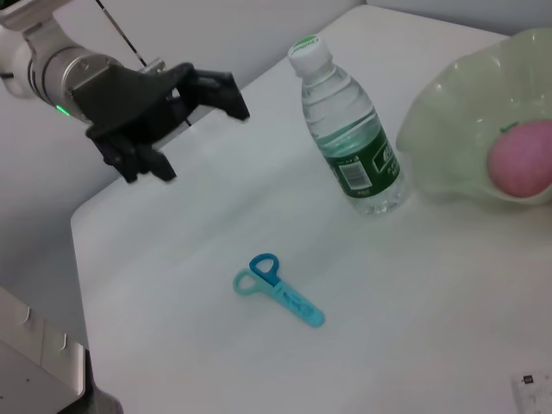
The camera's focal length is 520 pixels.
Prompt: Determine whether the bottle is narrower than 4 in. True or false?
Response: True

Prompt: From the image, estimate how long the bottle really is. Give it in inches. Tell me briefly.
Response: Around 7.0 in, longest side.

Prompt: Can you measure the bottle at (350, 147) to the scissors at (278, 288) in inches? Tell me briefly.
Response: It comes to 5.8 in.

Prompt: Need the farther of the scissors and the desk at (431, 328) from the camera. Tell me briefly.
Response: The farther one is the scissors.

